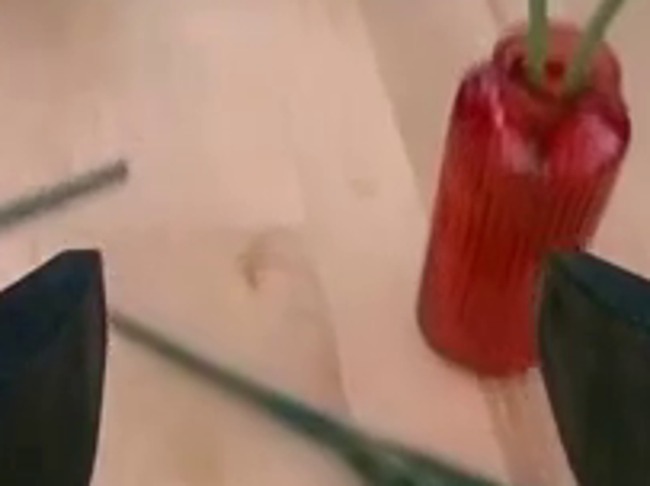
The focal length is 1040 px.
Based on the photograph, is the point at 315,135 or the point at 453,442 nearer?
the point at 453,442

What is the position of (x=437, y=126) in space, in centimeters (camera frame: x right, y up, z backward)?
(4.7, 5.1, -45.2)

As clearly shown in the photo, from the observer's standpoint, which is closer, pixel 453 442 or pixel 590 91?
pixel 590 91

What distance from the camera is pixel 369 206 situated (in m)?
0.424

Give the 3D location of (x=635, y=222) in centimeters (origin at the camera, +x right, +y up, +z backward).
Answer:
(12.2, 0.9, -42.6)

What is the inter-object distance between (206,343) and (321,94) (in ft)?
0.438

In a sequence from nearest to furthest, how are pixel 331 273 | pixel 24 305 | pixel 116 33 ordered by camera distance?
pixel 24 305
pixel 331 273
pixel 116 33

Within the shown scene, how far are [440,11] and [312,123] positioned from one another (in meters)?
0.095

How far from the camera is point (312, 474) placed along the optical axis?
359mm

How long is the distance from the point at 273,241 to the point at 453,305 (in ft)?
0.278

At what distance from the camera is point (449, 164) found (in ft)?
1.067

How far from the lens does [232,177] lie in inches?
16.95

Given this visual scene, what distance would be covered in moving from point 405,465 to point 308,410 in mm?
38

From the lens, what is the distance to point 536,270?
0.333 meters

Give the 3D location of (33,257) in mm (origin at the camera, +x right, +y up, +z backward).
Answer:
(-115, -6, -404)

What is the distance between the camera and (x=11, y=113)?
44.6 centimetres

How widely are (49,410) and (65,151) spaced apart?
1.200 feet

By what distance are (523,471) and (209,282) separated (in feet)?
0.430

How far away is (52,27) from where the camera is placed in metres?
0.478

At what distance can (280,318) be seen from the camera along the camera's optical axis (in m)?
0.393

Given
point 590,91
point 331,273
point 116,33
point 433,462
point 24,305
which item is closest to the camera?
point 24,305

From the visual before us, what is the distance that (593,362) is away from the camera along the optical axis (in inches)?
3.78
